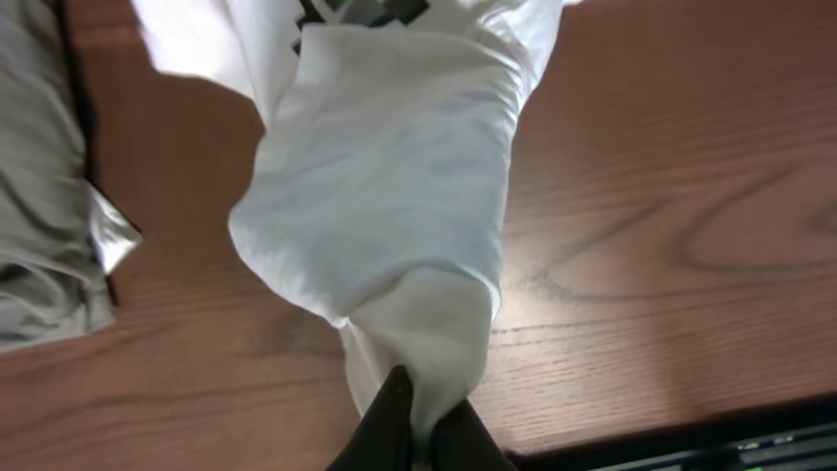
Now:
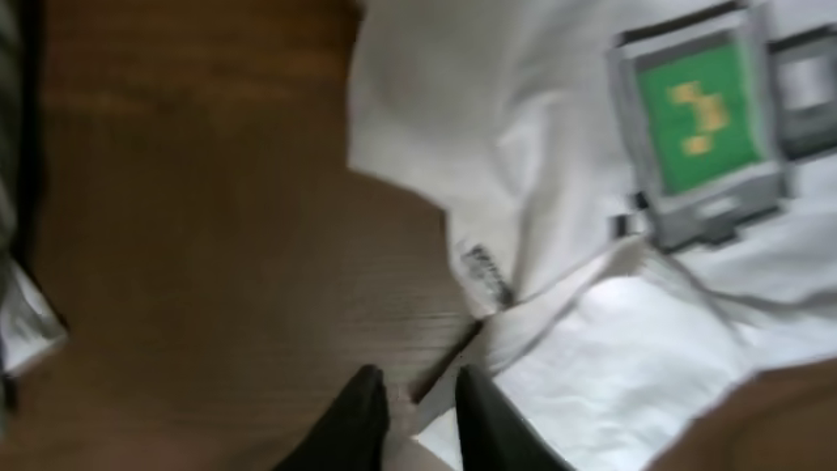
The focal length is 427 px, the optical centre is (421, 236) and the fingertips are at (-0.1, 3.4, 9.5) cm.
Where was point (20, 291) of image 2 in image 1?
[99, 206]
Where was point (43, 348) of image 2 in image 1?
[128, 247]
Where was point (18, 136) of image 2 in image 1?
[65, 72]
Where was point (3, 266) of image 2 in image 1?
[84, 185]
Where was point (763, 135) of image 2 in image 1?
out of view
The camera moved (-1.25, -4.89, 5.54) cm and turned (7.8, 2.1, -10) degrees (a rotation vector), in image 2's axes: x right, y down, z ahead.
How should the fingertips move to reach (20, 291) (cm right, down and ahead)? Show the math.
Same point in image 1: (99, 206)
Lens distortion: small
Without the rotation = (99, 206) rotated by (-7.8, -2.1, 10) degrees = (82, 206)
Disparity in y = 206 - 291 = -85 px
Pixels from centre = 206 - 236 = -30 px
Depth = (focal length * move down - pixels from centre * move ahead) / disparity = (427 * (-4.89) - (-30) * 5.54) / (-85) = (-2088.03 - (-166.2)) / (-85) = -1921.83 / (-85) = 22.6 cm
Right of the camera: about -21.6 cm
Down from the camera: about 2.9 cm
From the fingertips = (right, down, depth) - fingertips = (-21.6, 2.9, 22.6) - (-0.1, 3.4, 9.5) = (-21.5, -0.5, 13.1) cm
Would the fingertips close on that exact spot? no
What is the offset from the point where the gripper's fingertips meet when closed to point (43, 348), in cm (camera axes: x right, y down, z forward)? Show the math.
Same point in image 1: (128, 247)
Lens distortion: small
Without the rotation = (128, 247) rotated by (-7.8, -2.1, 10) degrees = (100, 252)
Disparity in y = 252 - 348 = -96 px
Pixels from centre = 252 - 236 = 16 px
Depth = (focal length * move down - pixels from centre * move ahead) / disparity = (427 * (-4.89) - 16 * 5.54) / (-96) = (-2088.03 - 88.64) / (-96) = -2176.67 / (-96) = 22.7 cm
Right of the camera: about -20.4 cm
Down from the camera: about 6.1 cm
From the fingertips = (right, down, depth) - fingertips = (-20.4, 6.1, 22.7) - (-0.1, 3.4, 9.5) = (-20.3, 2.7, 13.2) cm
Would the fingertips close on that exact spot? no
